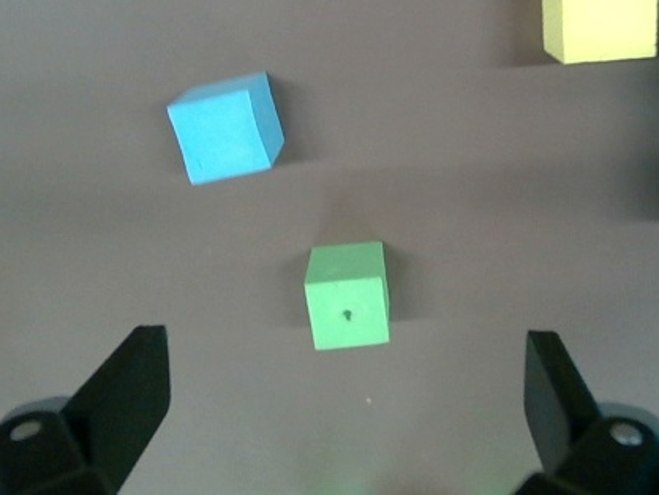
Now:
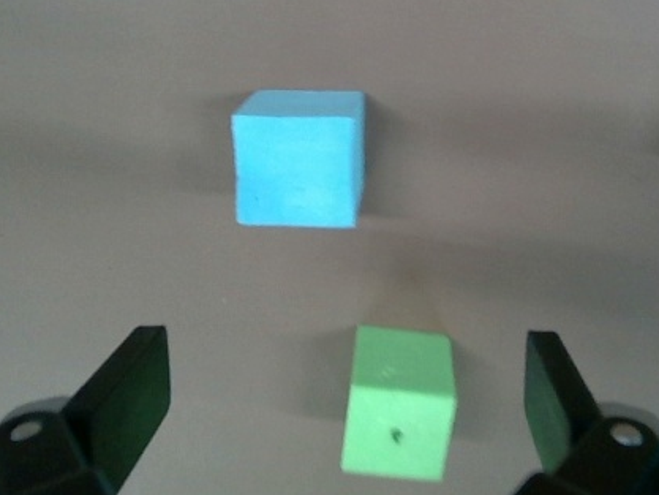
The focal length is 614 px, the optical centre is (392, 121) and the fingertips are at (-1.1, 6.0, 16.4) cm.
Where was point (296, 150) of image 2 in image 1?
[216, 122]
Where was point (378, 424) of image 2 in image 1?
[332, 309]
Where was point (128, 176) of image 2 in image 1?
[114, 174]
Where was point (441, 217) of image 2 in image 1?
[348, 150]
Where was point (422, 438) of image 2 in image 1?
[366, 312]
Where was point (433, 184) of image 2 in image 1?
[335, 127]
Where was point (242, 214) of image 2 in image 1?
[192, 177]
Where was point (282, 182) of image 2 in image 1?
[213, 147]
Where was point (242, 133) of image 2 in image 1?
[176, 119]
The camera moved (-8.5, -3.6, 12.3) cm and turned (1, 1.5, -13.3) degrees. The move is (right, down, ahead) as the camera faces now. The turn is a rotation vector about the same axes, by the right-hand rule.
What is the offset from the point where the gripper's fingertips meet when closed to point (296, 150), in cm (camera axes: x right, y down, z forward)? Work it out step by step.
Same point in image 1: (216, 122)
Lens distortion: small
With the camera's turn undone = (216, 122) rotated by (-1, -1.5, 13.3) degrees = (202, 90)
Shift in x = 202 - 296 = -94 px
Pixels from centre = 202 - 392 = -190 px
Depth = (focal length × move right - pixels from centre × move ahead) / shift = (614 × (-8.5) - (-190) × 12.3) / (-94) = (-5219 - (-2337)) / (-94) = -2882 / (-94) = 30.7 cm
Right of the camera = (x - centre x) × depth / focal length = (296 - 392) × 30.7 / 614 = -4.8 cm
Down from the camera = (y - centre y) × depth / focal length = (150 - 121) × 30.7 / 614 = 1.4 cm
From the fingertips = (right, down, depth) - fingertips = (-4.8, 1.4, 30.7) - (-1.1, 6.0, 16.4) = (-3.7, -4.6, 14.3) cm
Would the fingertips close on that exact spot? no
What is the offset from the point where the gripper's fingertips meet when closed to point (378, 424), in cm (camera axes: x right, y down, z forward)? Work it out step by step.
Same point in image 1: (332, 309)
Lens distortion: small
With the camera's turn undone = (332, 309) rotated by (-1, -1.5, 13.3) degrees = (272, 301)
Shift in y = 301 - 424 = -123 px
Pixels from centre = 301 - 121 = 180 px
Depth = (focal length × move down - pixels from centre × move ahead) / shift = (614 × (-3.6) - 180 × 12.3) / (-123) = (-2210.4 - 2214) / (-123) = -4424.4 / (-123) = 36.0 cm
Right of the camera ≈ -0.8 cm
Down from the camera ≈ 17.9 cm
From the fingertips = (right, down, depth) - fingertips = (-0.8, 17.9, 36.0) - (-1.1, 6.0, 16.4) = (0.3, 11.9, 19.6) cm
Would the fingertips close on that exact spot? no
